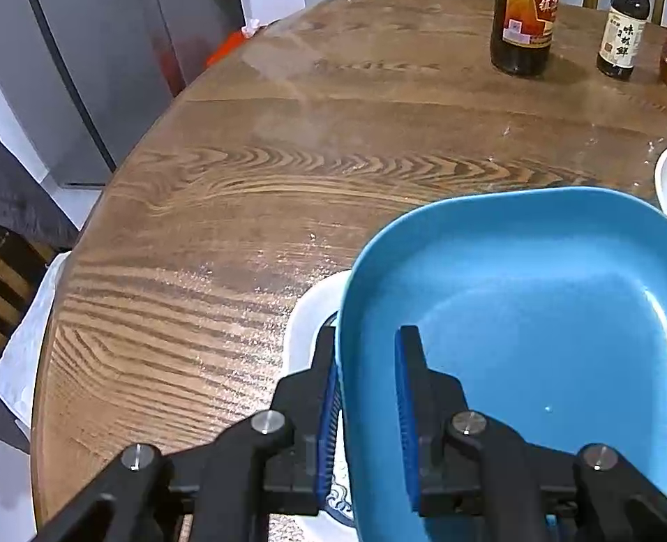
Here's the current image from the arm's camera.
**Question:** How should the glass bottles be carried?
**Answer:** Upright, with a firm but gentle grip

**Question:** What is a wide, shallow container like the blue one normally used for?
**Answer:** It is normally used for holding or carrying things such as food or dishes.

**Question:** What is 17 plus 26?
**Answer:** 17 plus 26 is 43.

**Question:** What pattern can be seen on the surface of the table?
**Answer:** The tabletop has a wavy wood grain pattern.

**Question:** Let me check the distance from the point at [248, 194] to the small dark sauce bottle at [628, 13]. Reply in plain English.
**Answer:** Estimated: 40.9 cm.

